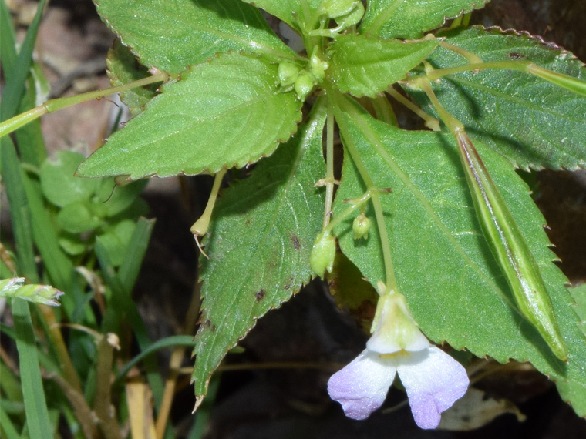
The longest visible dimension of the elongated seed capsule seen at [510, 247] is 0.024 meters.
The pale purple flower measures 0.012 meters across.
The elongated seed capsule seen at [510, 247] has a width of 0.003 meters.
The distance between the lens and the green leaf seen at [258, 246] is 0.119 meters.
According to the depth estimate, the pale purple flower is 0.104 meters from the camera.
